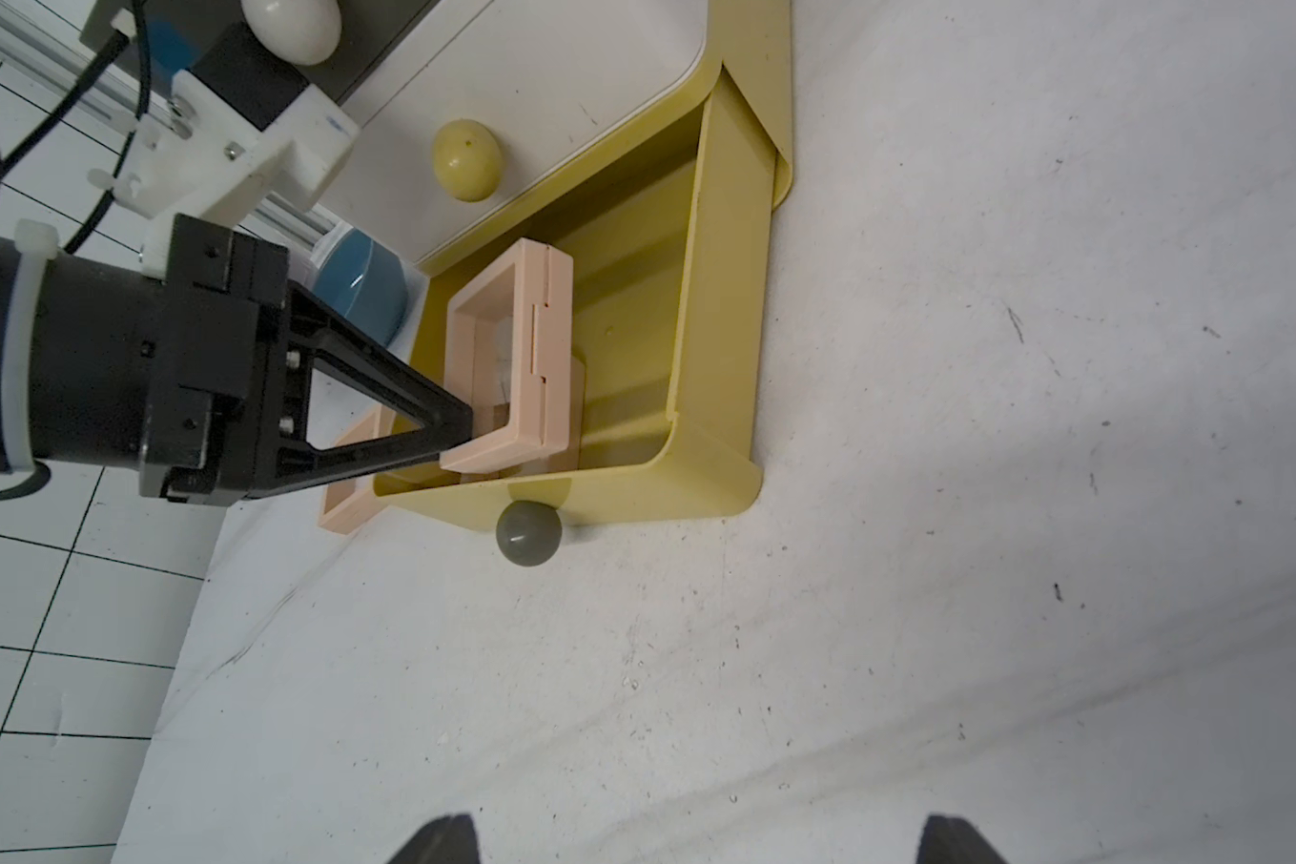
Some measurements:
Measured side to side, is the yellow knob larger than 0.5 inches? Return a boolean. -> True
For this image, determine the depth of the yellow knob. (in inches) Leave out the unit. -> 10
